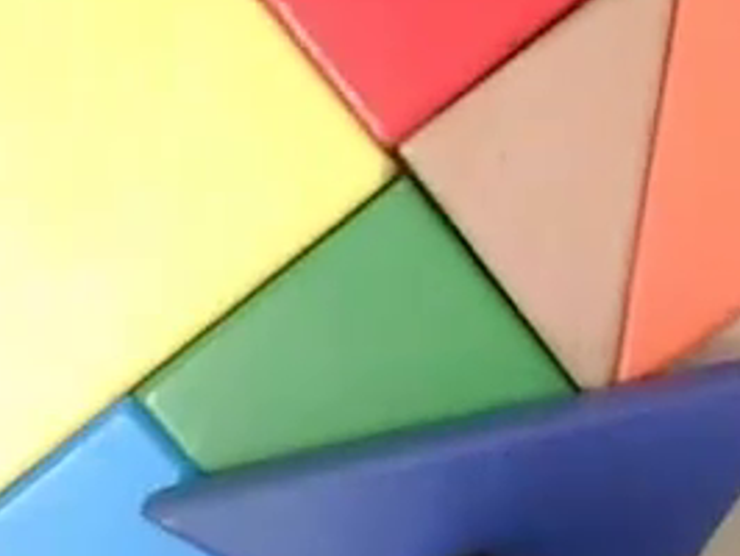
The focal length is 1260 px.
the spot at pixel (485,421) depth estimate (inches)	5.0
the light blue triangle at (65,543) depth estimate (inches)	5.4
the dark blue triangle at (510,490) depth estimate (inches)	4.9
the yellow triangle at (65,154) depth estimate (inches)	5.2
the spot at pixel (276,140) depth estimate (inches)	5.1
the spot at pixel (468,293) depth estimate (inches)	5.0
